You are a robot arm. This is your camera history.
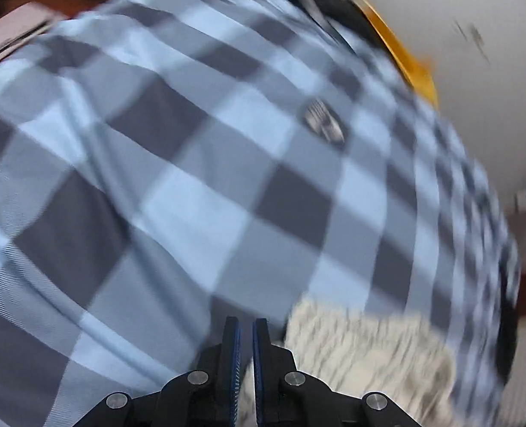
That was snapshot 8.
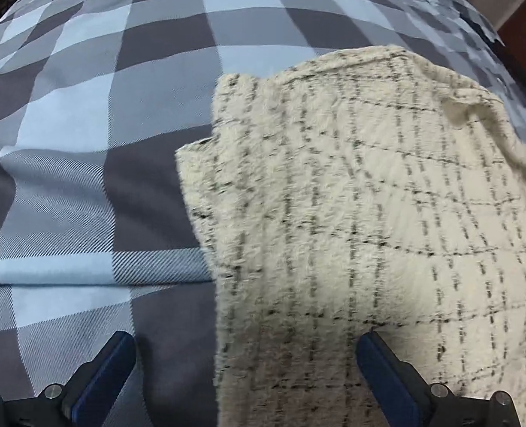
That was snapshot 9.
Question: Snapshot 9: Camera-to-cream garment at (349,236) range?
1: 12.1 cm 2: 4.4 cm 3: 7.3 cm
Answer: 1

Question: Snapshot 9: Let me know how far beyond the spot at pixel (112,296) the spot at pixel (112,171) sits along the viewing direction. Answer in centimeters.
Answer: 2.1 cm.

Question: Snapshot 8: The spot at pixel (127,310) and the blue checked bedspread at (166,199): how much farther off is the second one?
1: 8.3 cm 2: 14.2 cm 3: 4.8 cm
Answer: 3

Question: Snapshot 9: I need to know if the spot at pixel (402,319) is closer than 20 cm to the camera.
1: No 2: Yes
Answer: 2

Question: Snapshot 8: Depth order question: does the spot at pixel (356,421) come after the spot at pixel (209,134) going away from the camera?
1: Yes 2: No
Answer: 2

